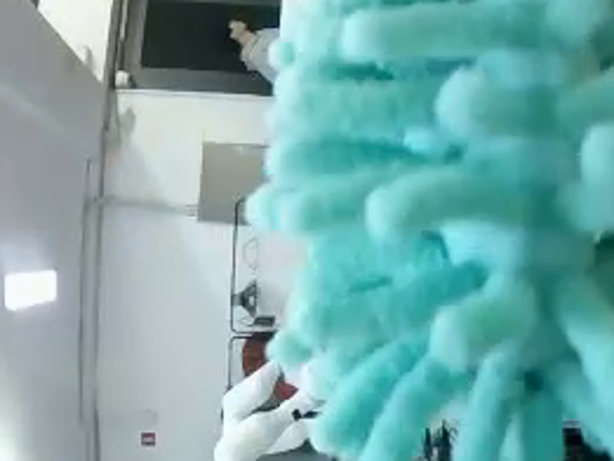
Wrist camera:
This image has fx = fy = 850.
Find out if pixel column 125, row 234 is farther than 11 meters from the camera no
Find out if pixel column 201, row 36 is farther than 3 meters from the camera yes
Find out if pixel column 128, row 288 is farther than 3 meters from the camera yes
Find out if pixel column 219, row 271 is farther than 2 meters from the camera yes
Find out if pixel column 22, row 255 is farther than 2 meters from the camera yes
